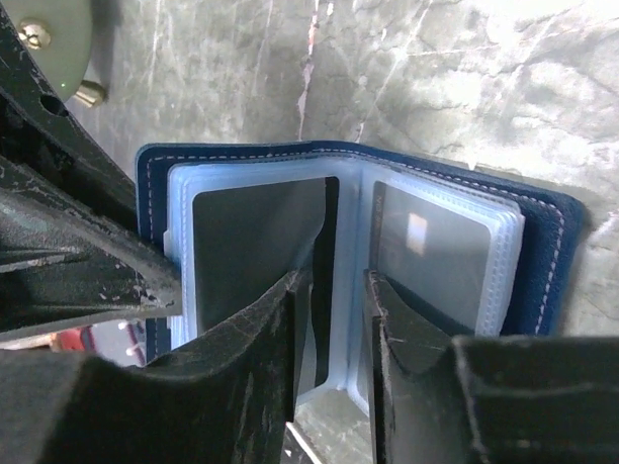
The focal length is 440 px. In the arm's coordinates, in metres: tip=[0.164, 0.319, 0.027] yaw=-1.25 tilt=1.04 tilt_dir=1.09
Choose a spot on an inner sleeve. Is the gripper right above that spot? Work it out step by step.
Inner sleeve: pixel (347, 227)
Spot straight below the gripper: (357, 274)
Gap right in the picture ≈ -0.004 m
Gap up in the picture ≈ 0.016 m
Picture right, in the arm's axes = (cos(yaw), sin(yaw)) = (cos(-1.25), sin(-1.25)) = (0.315, -0.949)
Picture up, in the arm's axes = (-sin(yaw), cos(yaw)) = (0.949, 0.315)
Move = gap right · picture right + gap up · picture up = -0.004 · (0.315, -0.949) + 0.016 · (0.949, 0.315) = (0.014, 0.009) m
New position = tip + move = (0.164, 0.319) + (0.014, 0.009) = (0.178, 0.328) m
Distance to move = √(0.014² + 0.009²) = 0.017 m
Lined up (within 0.02 m)? 0.017 < 0.02, so yes
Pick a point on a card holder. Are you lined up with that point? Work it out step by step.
Card holder: pixel (548, 258)
Spot straight below the gripper: (357, 274)
Gap right in the picture ≈ 0.064 m
Gap up in the picture ≈ 0.019 m
Picture right, in the arm's axes = (cos(yaw), sin(yaw)) = (cos(-1.25), sin(-1.25)) = (0.315, -0.949)
Picture up, in the arm's axes = (-sin(yaw), cos(yaw)) = (0.949, 0.315)
Move = gap right · picture right + gap up · picture up = 0.064 · (0.315, -0.949) + 0.019 · (0.949, 0.315) = (0.038, -0.055) m
New position = tip + move = (0.164, 0.319) + (0.038, -0.055) = (0.202, 0.264) m
Distance to move = √(0.038² + (-0.055)²) = 0.067 m
Lined up (within 0.02 m)? 0.067 ≥ 0.02, so no
